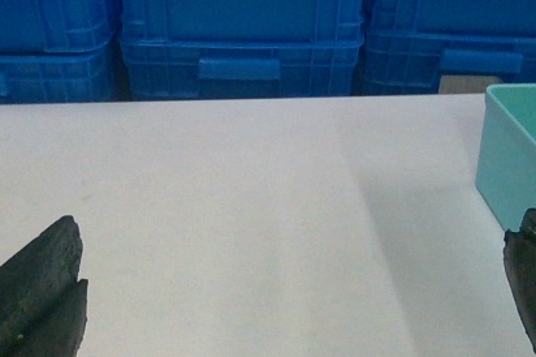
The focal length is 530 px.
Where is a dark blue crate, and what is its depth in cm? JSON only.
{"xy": [165, 71], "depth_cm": 67.5}
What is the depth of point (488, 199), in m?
0.467
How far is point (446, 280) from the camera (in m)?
0.396
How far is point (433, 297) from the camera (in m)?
0.383
